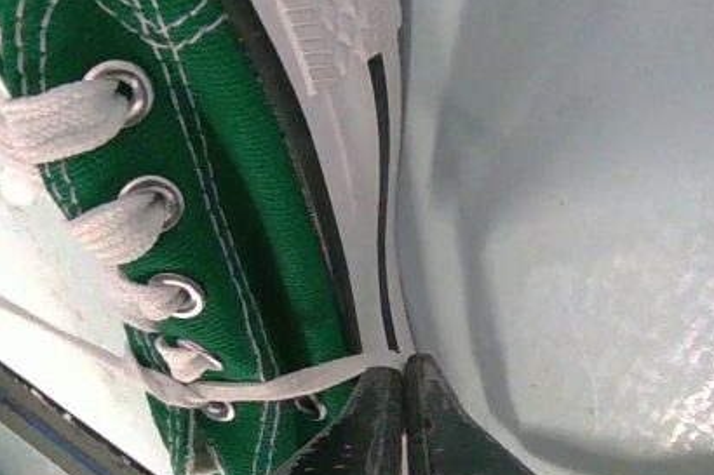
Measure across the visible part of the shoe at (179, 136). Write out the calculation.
Physical size ≈ 5.7 cm
Endpoints: (37, 181), (400, 68)
Apparent size = √((400 − 37)² + (181 − 68)²) = 380 px
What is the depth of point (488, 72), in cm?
12.2
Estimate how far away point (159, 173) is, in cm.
10.9
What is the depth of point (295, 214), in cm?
11.8
